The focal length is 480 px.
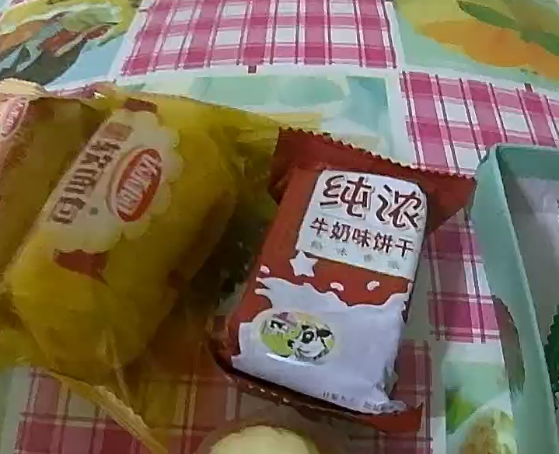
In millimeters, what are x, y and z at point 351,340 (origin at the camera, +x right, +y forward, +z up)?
(16, 105, -25)

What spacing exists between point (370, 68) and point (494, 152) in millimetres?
88

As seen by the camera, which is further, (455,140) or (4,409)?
(455,140)

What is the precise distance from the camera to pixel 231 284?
0.466 feet

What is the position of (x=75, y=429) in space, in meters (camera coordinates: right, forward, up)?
(-0.060, 0.120, -0.055)

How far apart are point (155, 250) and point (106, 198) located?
0.67 inches

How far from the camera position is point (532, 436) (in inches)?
3.87

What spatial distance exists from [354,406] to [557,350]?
64 mm

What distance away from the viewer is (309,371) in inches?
4.00

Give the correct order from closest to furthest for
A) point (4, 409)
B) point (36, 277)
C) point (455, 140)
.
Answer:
1. point (36, 277)
2. point (4, 409)
3. point (455, 140)

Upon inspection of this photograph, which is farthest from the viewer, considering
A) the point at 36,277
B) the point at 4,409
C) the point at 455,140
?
the point at 455,140

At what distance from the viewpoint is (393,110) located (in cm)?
18.6

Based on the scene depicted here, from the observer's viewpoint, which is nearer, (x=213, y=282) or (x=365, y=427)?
(x=365, y=427)

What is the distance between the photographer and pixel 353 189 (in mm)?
132

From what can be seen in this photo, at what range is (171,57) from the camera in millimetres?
213

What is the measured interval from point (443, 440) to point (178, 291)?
8.2 cm

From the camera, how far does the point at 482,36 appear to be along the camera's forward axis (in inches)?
8.51

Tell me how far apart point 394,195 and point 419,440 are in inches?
2.63

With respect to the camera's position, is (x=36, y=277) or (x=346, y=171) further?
(x=346, y=171)

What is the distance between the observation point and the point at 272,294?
0.113 metres

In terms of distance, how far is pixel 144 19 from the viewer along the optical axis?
0.778ft

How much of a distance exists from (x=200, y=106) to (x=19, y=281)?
0.213 feet

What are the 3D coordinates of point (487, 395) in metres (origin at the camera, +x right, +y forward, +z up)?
(0.059, 0.119, -0.044)
